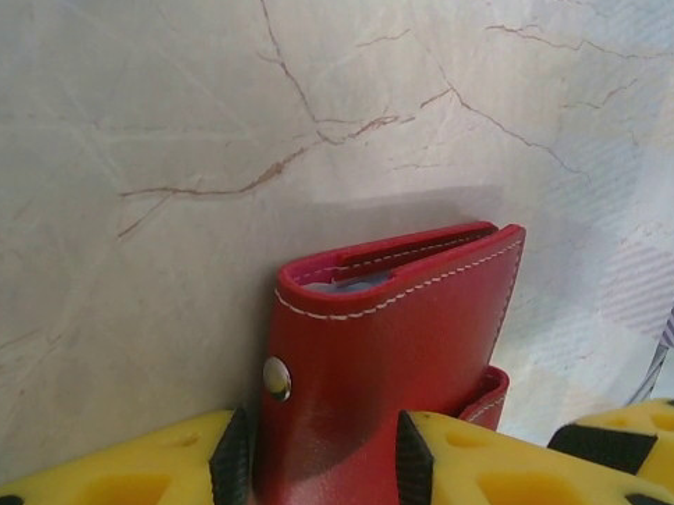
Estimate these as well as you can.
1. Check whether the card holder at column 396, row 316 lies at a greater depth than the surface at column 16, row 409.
yep
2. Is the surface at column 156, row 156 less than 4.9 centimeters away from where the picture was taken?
nope
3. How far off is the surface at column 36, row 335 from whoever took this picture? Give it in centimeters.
Looks like 6.2 centimeters.
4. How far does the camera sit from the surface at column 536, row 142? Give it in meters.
It's roughly 0.145 meters from the lens.
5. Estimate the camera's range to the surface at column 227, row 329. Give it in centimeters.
It's about 8.4 centimeters away.
